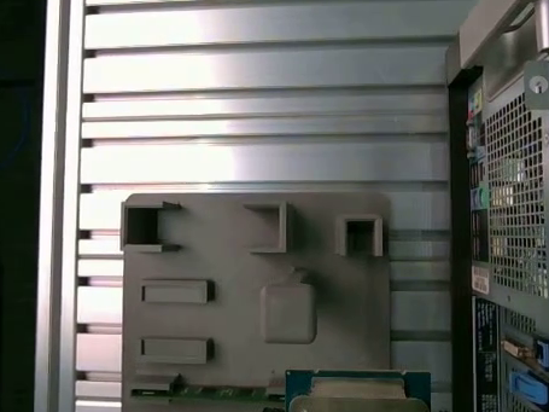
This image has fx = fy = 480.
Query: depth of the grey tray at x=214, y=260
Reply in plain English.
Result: From the viewpoint of this photo, the grey tray at x=214, y=260 is 38.8 centimetres away.
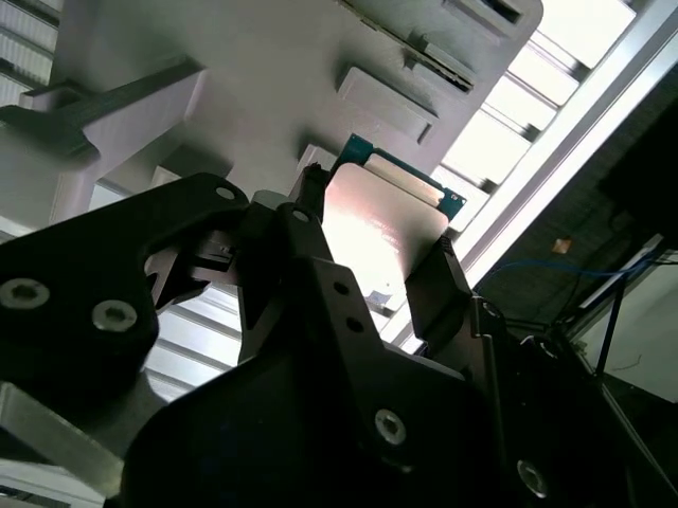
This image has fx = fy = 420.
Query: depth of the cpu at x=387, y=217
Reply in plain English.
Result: From the viewpoint of this photo, the cpu at x=387, y=217 is 14.6 centimetres away.
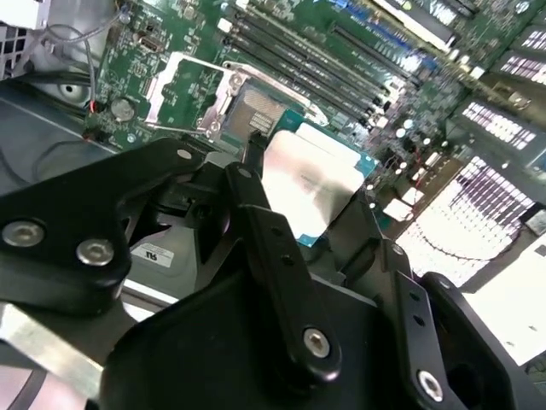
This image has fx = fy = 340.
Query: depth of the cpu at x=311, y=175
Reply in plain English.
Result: From the viewpoint of this photo, the cpu at x=311, y=175 is 15.1 centimetres away.
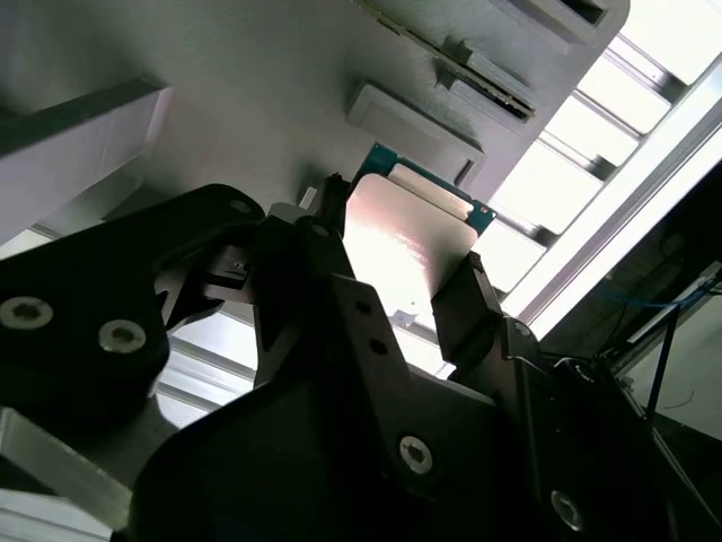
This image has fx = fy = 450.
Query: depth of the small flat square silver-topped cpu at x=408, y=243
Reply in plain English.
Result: From the viewpoint of this photo, the small flat square silver-topped cpu at x=408, y=243 is 14.6 centimetres away.
